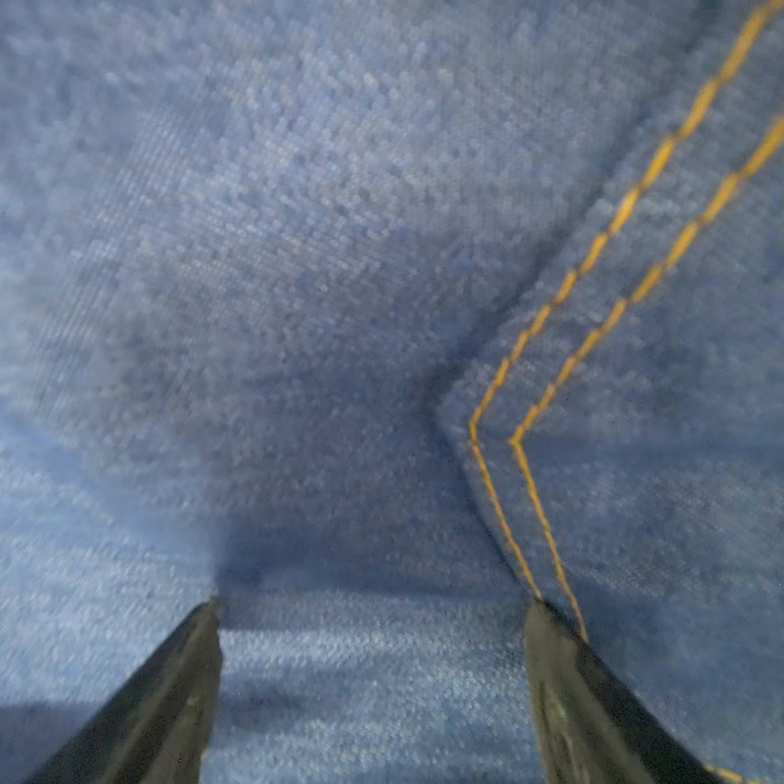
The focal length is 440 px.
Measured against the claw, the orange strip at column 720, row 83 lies right.
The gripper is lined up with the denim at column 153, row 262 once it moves 1.3 inches to the left and 2.8 inches up.
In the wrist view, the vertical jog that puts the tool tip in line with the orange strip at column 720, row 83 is 3.7 inches up.
